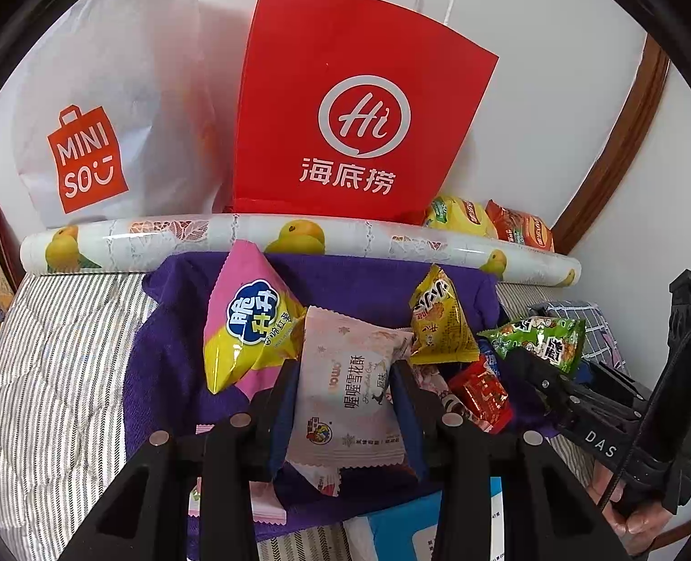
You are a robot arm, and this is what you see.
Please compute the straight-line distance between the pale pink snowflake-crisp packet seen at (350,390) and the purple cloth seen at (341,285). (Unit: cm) Roughly 16.0cm.
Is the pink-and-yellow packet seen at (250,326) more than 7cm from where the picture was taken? Yes
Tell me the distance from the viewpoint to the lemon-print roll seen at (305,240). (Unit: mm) Roughly 239mm.
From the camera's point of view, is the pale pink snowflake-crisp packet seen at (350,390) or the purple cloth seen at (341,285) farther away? My answer is the purple cloth.
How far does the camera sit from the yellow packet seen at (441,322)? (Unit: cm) Around 21.3cm.
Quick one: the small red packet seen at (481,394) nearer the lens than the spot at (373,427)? No
